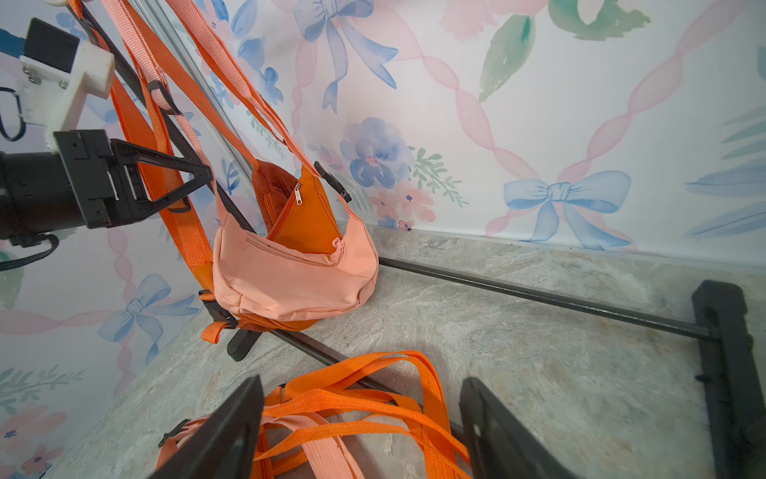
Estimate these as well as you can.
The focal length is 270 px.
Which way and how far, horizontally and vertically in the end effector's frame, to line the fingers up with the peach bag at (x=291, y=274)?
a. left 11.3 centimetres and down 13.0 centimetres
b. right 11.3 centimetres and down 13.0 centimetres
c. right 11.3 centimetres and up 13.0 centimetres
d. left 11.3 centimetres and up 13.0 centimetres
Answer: a. left 11.3 centimetres and down 13.0 centimetres
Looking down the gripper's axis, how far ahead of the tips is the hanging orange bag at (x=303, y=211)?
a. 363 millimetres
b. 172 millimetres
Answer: a. 363 millimetres
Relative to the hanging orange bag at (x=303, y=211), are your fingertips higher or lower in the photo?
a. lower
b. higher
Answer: a. lower
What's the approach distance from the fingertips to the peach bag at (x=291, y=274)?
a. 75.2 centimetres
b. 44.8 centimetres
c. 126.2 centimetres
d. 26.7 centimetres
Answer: d. 26.7 centimetres
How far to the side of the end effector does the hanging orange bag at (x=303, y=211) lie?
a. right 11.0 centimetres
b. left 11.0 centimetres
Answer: b. left 11.0 centimetres
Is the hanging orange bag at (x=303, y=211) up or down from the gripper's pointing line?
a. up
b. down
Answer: b. down
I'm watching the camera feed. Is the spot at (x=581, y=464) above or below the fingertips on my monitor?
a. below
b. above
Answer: a. below
